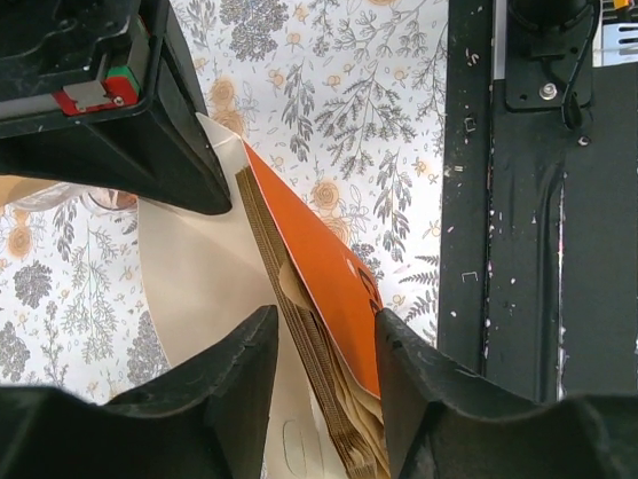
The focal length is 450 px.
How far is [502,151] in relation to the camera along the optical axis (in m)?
0.406

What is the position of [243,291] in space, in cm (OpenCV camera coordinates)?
(-3.3, 2.3, 19.5)

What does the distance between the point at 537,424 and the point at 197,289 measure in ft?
0.543

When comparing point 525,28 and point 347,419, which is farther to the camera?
point 525,28

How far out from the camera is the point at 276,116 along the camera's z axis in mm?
481

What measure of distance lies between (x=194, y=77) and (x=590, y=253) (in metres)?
0.352

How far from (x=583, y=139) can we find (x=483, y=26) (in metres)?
0.153

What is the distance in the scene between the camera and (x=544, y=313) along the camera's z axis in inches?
14.92

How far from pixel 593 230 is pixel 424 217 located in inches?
5.67

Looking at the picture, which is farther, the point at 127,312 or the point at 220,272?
the point at 127,312

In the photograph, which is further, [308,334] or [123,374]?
[123,374]

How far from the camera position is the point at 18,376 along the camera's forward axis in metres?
0.552

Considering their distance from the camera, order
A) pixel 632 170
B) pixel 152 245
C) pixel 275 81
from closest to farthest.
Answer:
pixel 152 245 → pixel 632 170 → pixel 275 81

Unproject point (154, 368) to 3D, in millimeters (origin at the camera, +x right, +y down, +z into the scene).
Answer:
(-183, 144, 494)

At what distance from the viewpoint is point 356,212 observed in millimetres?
443

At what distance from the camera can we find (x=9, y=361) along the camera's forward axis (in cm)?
55.9

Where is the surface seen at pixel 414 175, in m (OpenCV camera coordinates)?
(0.091, -0.061, 0.429)

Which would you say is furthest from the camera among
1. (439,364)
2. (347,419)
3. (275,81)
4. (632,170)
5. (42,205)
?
(275,81)

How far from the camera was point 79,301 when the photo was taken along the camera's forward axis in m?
0.536

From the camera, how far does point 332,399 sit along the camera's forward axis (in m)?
0.162

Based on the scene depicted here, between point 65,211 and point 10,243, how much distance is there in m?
0.096

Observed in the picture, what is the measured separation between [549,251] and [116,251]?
0.461 meters

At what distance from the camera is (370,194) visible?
44.0 centimetres
